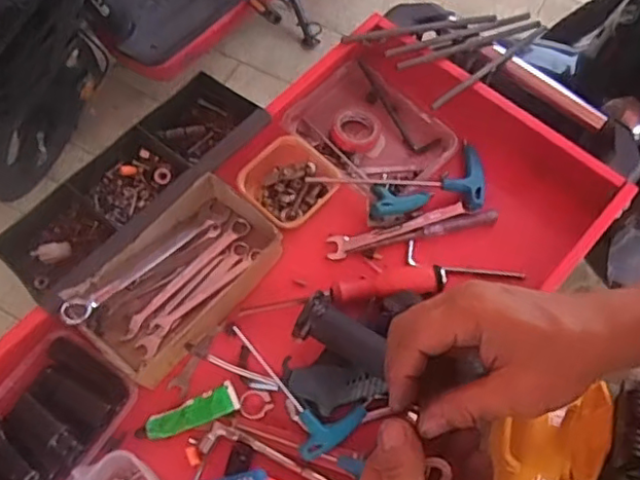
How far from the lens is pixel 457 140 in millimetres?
704

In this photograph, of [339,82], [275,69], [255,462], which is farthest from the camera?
[275,69]

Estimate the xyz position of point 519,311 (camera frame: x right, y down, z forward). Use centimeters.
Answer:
(10.4, 3.8, 33.6)

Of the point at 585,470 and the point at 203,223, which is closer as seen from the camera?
the point at 203,223

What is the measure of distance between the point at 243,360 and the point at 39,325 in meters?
0.195

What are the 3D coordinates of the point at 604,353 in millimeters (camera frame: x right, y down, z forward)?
(147, 58, 332)

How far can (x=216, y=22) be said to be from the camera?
1.283 metres

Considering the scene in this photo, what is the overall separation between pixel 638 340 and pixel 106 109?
135.6 centimetres

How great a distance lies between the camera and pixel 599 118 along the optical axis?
2.241ft

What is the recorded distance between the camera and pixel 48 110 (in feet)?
3.976

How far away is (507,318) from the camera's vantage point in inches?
13.11

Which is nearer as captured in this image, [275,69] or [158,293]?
[158,293]

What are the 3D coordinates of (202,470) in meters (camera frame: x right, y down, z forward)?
(-0.107, 0.210, 0.588)

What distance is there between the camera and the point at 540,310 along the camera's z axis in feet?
1.111

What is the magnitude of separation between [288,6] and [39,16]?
2.424 feet

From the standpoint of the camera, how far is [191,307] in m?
0.645

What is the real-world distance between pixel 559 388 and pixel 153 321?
16.41 inches

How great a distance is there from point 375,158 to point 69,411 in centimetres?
40.4

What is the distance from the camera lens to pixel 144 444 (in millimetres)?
599

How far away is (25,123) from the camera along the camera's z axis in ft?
3.983

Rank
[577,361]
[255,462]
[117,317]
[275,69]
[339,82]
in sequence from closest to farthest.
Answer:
[577,361], [255,462], [117,317], [339,82], [275,69]

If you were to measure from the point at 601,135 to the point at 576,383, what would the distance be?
427 mm

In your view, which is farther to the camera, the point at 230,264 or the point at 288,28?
the point at 288,28
